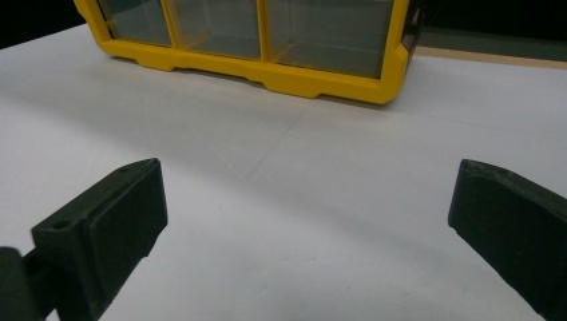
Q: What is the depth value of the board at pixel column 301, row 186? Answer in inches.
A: About 7.9in.
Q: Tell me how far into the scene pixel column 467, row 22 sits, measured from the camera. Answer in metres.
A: About 1.016m.
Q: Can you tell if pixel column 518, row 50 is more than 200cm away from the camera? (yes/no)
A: No.
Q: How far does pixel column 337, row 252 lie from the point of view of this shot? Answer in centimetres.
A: About 16.0cm.
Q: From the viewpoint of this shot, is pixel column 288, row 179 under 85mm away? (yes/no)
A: No.
